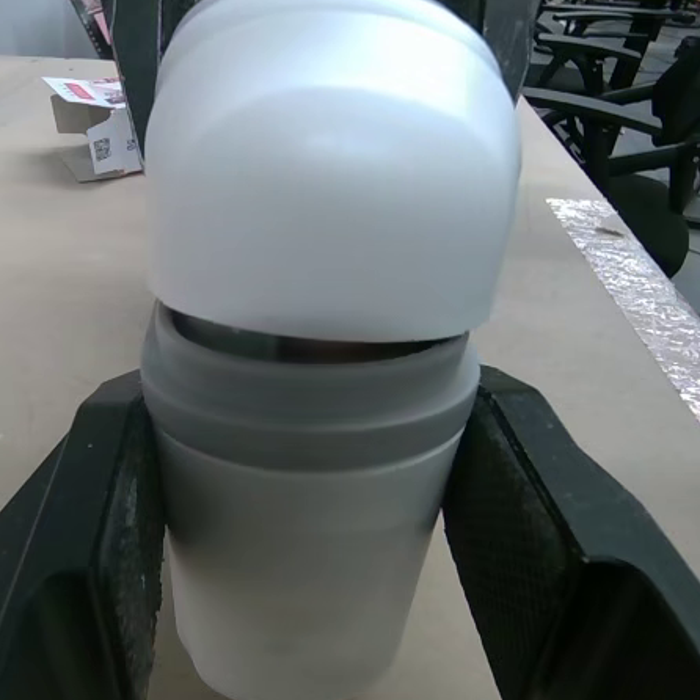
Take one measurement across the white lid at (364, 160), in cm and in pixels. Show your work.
True span ≈ 3.9 cm
Edges: (146, 137), (516, 176)
Apparent span = √((516 − 146)² + (176 − 137)²) = 372 px
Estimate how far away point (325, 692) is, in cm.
9.6
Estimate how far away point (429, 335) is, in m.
0.062
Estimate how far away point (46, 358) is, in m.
0.193
